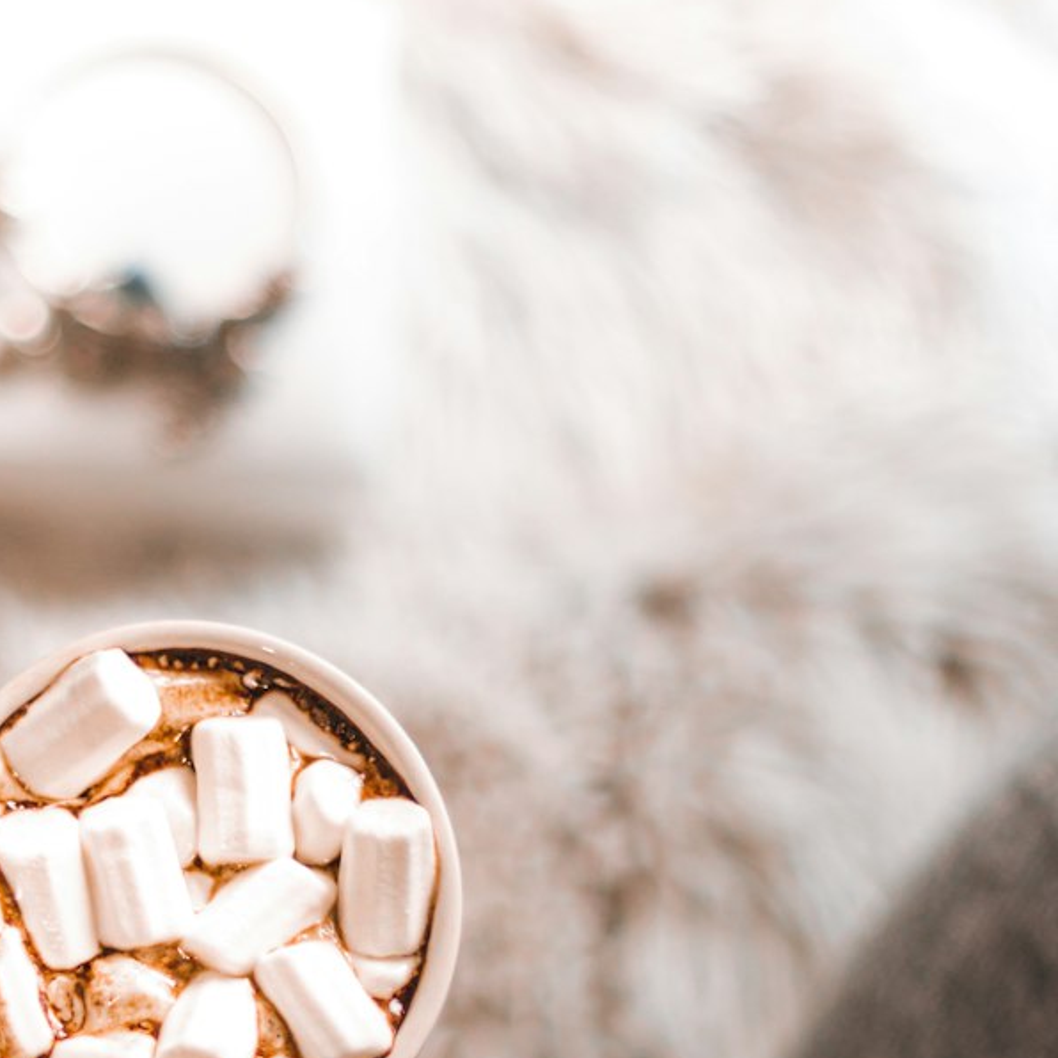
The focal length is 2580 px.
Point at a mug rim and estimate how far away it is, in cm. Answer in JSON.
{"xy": [363, 721], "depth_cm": 38.5}
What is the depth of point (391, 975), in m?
0.38
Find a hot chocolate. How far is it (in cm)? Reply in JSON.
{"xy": [183, 897], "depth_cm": 37.7}
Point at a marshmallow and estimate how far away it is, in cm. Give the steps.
Position in the image: (48, 883)
Endpoints: (23, 812), (75, 968)
Size in the image = sqrt((75 - 23)**2 + (968 - 812)**2) = 164 px
Actual size ~ 2.4 cm
Depth = focal length * actual size / size in the image = 2580 * 2.4 / 164 = 37.8 cm
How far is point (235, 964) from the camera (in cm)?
37.5
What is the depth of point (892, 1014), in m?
0.54
